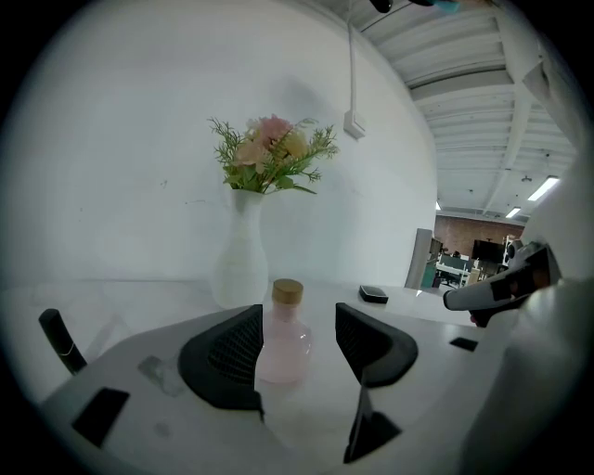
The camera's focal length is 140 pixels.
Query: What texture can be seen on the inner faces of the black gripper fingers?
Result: Fine ridges
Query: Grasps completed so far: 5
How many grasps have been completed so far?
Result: 5 grasps
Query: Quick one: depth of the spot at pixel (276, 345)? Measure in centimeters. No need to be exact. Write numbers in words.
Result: Twelve centimetres.
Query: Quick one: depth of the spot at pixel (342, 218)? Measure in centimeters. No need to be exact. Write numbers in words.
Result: Forty-seven centimetres.
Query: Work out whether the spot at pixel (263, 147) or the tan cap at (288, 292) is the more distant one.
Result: The spot at pixel (263, 147).
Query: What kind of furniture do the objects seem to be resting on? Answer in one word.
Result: Table
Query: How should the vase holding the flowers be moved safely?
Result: Grip it gently around its body and keep it upright so that it doesn't tip over.
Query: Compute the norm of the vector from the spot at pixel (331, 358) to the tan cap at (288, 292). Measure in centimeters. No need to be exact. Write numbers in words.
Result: Twelve centimetres.
